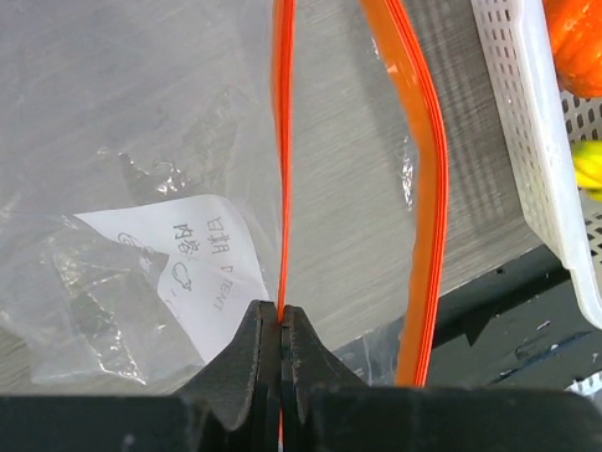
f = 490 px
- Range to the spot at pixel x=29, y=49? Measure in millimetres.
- 279 millimetres or so.
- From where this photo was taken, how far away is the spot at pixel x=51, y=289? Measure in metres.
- Roughly 0.318 metres.
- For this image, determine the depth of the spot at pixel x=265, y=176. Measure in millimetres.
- That's 330 millimetres.
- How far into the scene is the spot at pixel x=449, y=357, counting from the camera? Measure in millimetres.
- The depth is 401 millimetres.
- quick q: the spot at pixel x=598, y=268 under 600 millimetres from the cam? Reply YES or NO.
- YES
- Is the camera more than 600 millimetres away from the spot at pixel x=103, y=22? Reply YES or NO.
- NO
